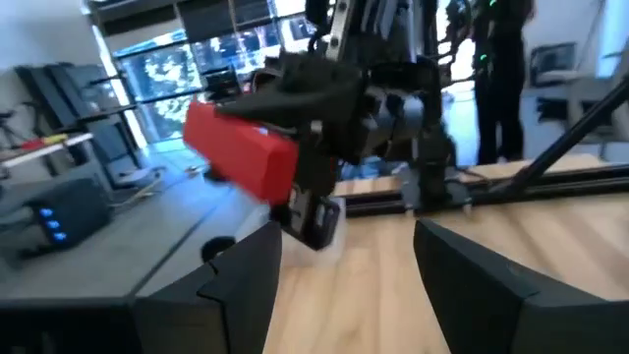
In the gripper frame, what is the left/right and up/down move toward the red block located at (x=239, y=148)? Left 4.5 cm; up 2.0 cm.
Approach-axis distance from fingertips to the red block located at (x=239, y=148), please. 4.0 cm.
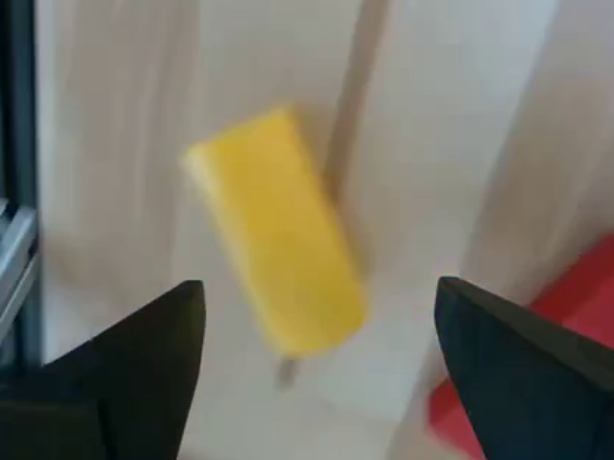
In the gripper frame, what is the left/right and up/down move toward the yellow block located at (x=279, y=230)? Left 1.0 cm; up 0.8 cm.
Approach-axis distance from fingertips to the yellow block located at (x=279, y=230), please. 2.4 cm.
